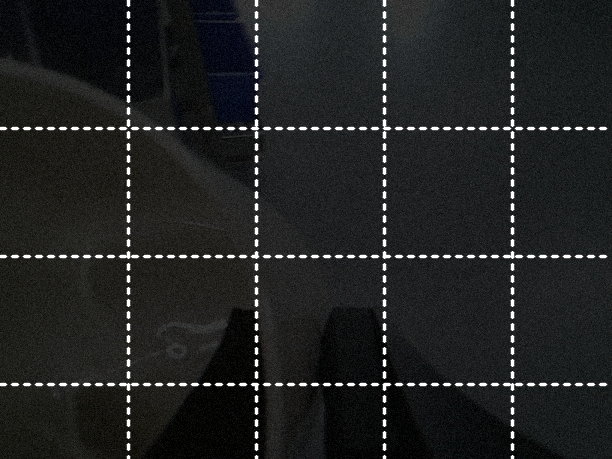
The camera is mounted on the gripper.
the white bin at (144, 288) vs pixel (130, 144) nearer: Pixel (130, 144).
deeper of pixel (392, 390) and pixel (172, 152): Pixel (172, 152).
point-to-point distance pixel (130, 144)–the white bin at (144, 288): 6 cm.
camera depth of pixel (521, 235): 142 cm.
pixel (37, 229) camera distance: 16 cm.
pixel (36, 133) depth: 13 cm.
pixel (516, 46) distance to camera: 202 cm.
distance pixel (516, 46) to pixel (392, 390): 225 cm.
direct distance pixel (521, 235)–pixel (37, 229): 145 cm.
